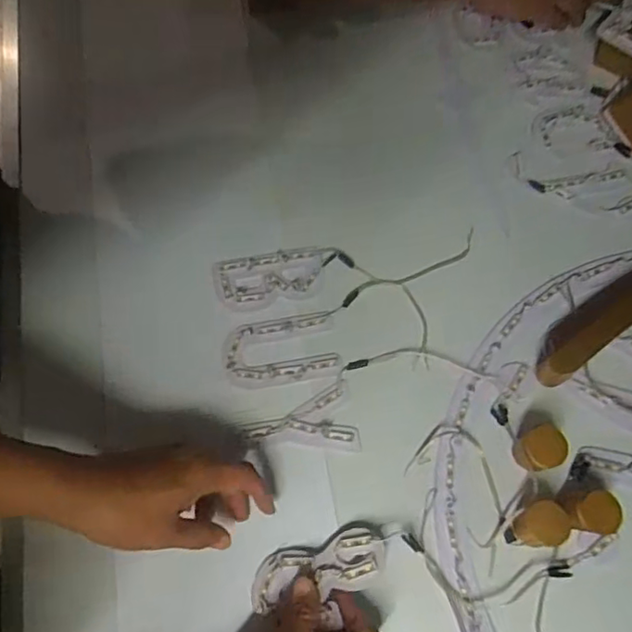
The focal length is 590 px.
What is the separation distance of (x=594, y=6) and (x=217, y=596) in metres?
0.71

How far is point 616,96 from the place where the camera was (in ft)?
2.13

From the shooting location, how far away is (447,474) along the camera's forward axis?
0.51 m

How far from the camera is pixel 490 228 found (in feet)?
1.95

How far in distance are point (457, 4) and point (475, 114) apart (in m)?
0.14

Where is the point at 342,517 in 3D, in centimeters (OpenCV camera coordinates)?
(2.3, 17.3, 50.8)

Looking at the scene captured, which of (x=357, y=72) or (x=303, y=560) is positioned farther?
(x=357, y=72)

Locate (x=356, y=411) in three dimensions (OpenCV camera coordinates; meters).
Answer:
(0.037, 0.087, 0.538)

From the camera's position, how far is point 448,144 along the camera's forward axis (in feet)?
2.04

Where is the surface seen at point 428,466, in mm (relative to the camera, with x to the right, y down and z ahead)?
(98, 132, 516)

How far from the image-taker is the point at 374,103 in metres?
0.66

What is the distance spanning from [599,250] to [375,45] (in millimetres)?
337

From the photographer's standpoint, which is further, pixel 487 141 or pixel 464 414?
pixel 487 141

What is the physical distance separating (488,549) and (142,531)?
0.28 m

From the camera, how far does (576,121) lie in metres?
0.65

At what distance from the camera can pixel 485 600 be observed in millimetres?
478

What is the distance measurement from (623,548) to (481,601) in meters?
0.13

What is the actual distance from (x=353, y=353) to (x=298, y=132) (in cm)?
27.5

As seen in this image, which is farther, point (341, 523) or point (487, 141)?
point (487, 141)

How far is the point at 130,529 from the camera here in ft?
1.33

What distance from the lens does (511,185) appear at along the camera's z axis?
2.039ft
